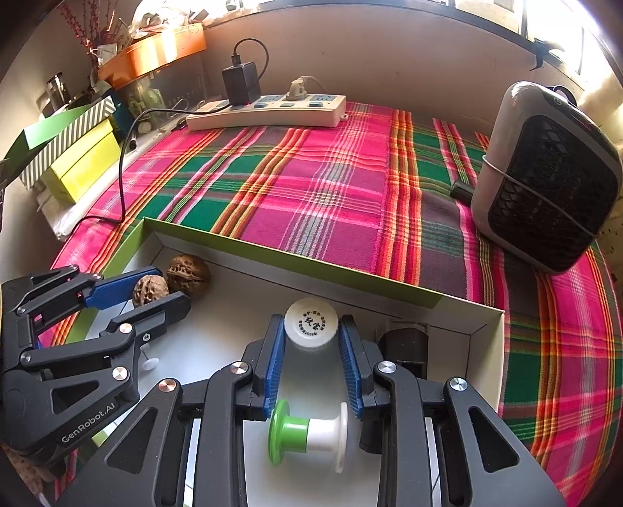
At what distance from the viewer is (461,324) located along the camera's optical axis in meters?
0.108

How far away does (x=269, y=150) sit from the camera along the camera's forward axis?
243mm

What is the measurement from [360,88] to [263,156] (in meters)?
0.280

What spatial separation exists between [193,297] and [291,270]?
66 mm

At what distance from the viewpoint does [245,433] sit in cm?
9.8

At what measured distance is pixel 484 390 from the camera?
0.078 metres

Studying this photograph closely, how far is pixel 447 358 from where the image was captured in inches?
4.34

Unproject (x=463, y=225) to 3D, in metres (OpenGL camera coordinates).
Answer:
(0.126, 0.029, -0.165)

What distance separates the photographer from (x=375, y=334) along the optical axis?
12.2cm

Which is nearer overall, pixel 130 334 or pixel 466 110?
pixel 130 334

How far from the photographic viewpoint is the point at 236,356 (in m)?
0.122

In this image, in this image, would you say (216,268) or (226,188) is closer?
(216,268)

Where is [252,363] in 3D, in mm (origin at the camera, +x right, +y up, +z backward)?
(-21, -38, -82)

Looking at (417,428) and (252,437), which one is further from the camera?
(252,437)

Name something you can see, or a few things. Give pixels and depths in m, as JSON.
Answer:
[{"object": "black block", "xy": [405, 347], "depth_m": 0.099}, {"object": "small white bottle", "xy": [310, 323], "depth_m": 0.111}]

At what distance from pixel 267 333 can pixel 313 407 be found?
4.6 centimetres

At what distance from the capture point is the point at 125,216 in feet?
0.669

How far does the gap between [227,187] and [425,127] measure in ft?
0.915
